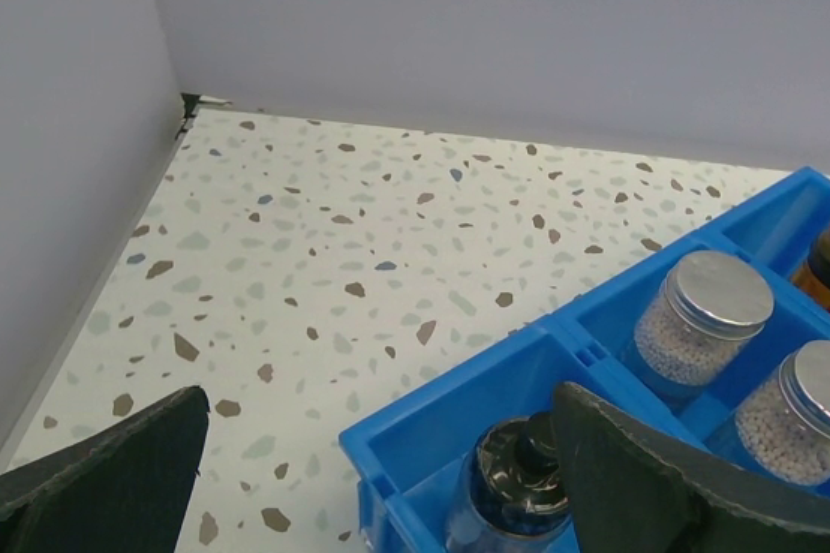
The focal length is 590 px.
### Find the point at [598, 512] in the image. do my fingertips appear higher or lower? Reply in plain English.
In the image, the fingertips appear higher than the point at [598, 512].

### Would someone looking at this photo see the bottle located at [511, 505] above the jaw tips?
No.

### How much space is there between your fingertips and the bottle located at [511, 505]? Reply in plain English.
Looks like 16.4 centimetres.

